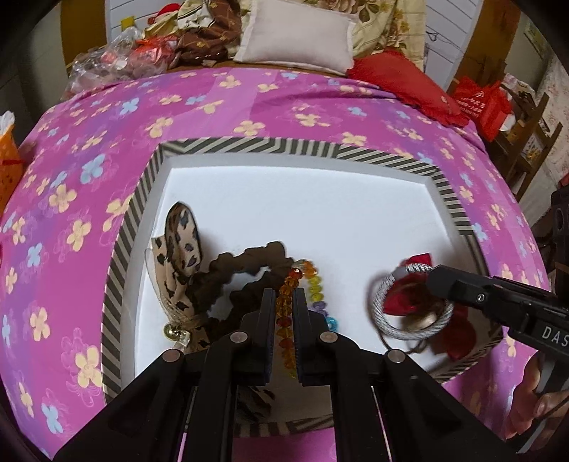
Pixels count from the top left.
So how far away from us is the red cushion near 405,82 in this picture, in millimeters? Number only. 441
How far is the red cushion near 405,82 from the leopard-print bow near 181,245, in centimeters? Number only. 70.0
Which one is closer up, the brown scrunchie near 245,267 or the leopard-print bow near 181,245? leopard-print bow
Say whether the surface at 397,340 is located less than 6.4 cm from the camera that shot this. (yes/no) no
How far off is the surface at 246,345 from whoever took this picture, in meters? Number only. 0.076
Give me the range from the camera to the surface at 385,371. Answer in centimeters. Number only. 6.0
